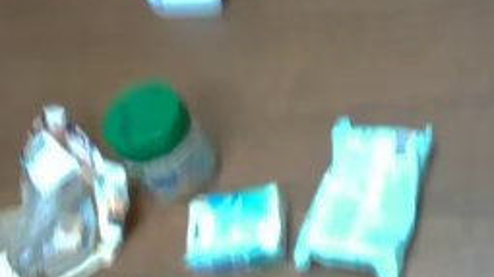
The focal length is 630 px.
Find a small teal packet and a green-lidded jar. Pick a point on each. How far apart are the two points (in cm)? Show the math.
Small teal packet: at (235, 229), depth ≈ 46.0 cm
Green-lidded jar: at (154, 136), depth ≈ 46.3 cm
Gap in the image plane ≈ 9.1 cm
Depth gap = 46.3 - 46.0 = 0.3 cm
Distance = √(gap in the image plane² + depth gap²) = √(9.1² + 0.3²) = 9.1 cm
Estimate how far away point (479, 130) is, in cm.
47.6
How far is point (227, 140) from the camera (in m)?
0.550
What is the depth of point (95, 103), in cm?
63.1
